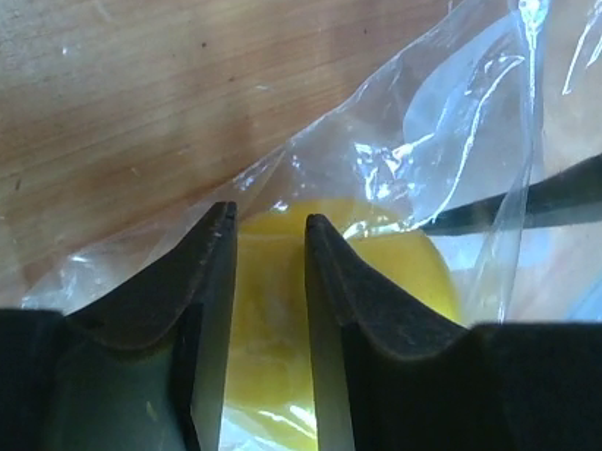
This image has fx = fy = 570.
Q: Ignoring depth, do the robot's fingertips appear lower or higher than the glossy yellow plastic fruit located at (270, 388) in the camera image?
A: Higher
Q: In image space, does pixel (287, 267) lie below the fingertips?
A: Yes
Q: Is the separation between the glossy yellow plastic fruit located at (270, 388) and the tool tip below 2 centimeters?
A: No
